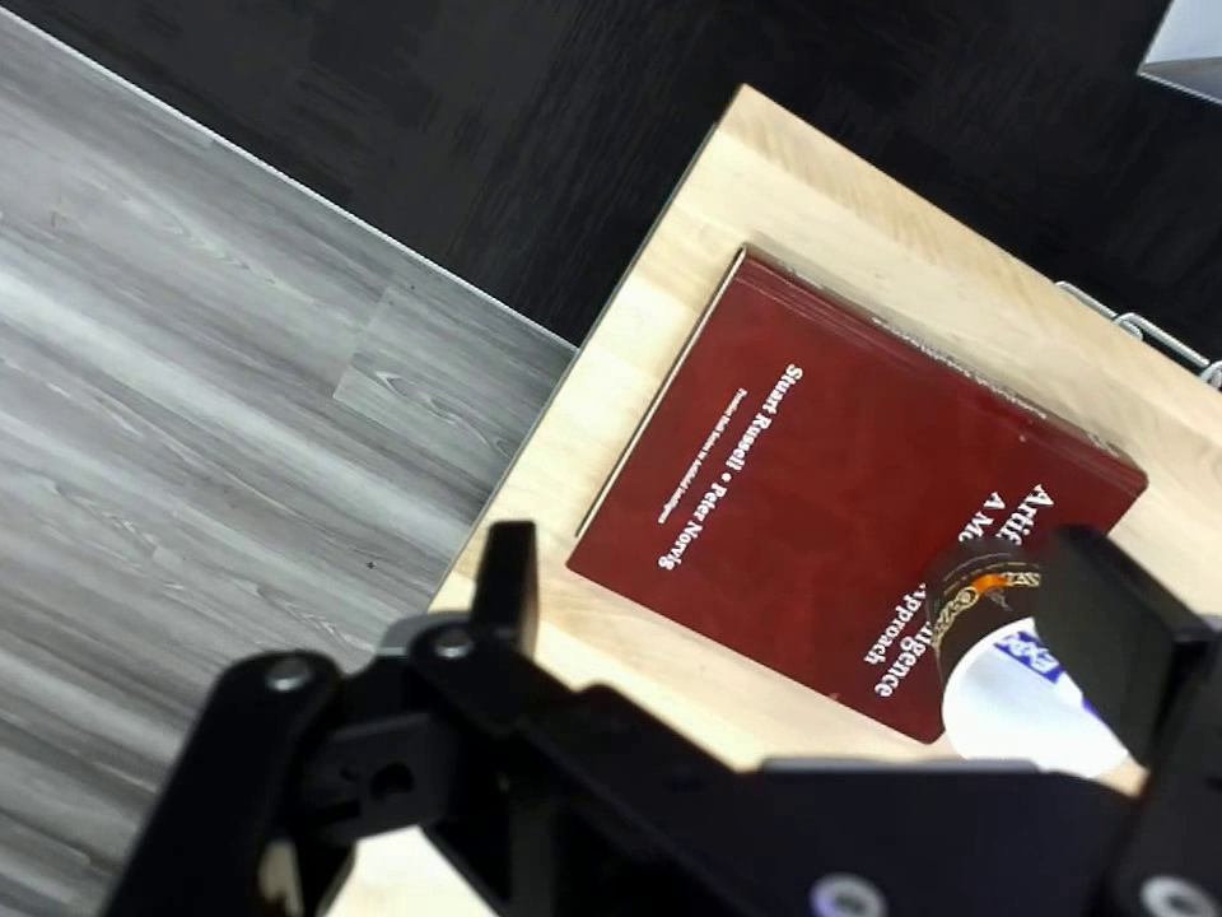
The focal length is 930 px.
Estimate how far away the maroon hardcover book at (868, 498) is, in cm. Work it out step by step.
Real size ≈ 19.7 cm
Edges: (776, 669), (945, 357)
Apparent size = sqrt((945 - 776)^2 + (669 - 357)^2) = 355 px
Depth = focal length * real size / apparent size = 930 * 19.7 / 355 = 51.6 cm
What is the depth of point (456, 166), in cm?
132.5
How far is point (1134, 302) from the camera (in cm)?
133.2
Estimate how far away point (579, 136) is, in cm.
129.7
